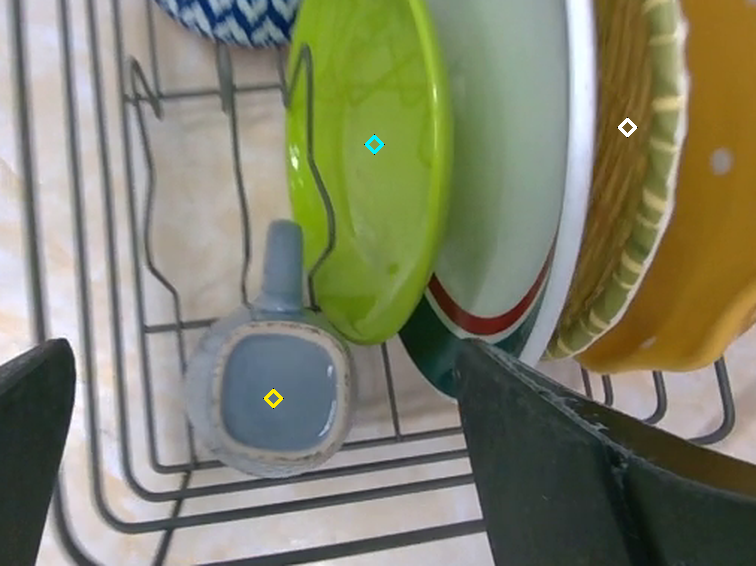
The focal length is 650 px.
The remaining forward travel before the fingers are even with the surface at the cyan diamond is 9.4 cm.
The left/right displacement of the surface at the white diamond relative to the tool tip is 9.7 cm to the right.
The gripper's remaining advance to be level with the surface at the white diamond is 6.0 cm.
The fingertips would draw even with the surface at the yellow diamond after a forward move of 1.6 cm.
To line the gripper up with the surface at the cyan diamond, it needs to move 3.5 cm to the right.
